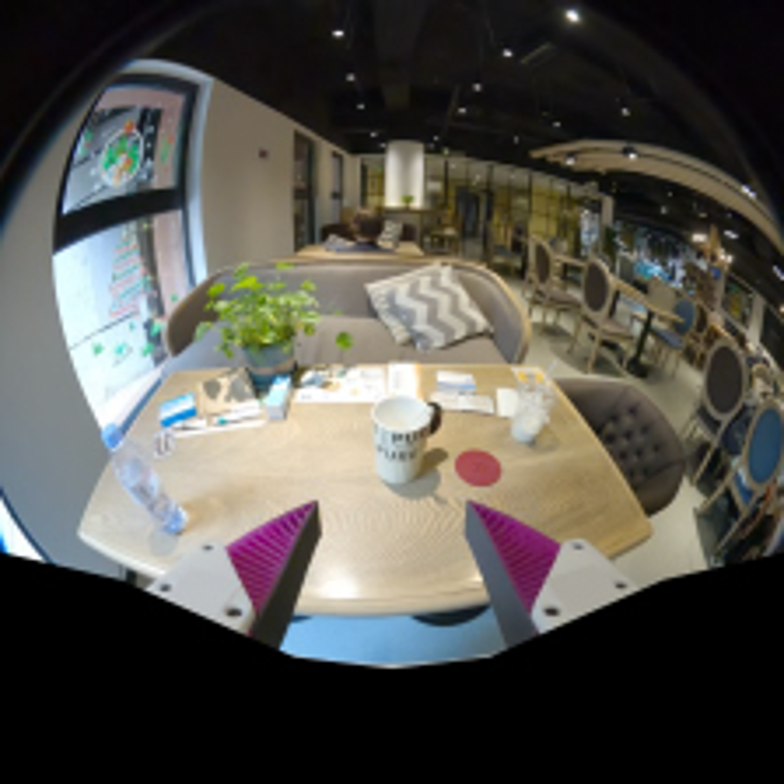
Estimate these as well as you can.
Tell me how far it is between the mug near [407, 435] and the table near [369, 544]. Report lengths in millimetres. Use a full sentence.
The mug and the table sit about 175 millimeters from each other.
Give me a length estimate for the mug. Report lengths in millimetres. Tell me briefly.
Lengthwise, the mug comes in at around 133 millimeters.
How far away does the table sit from the point where this was shot? Report lengths in millimetres. Use a full sentence.
The range from the camera to the table is 414 millimeters.
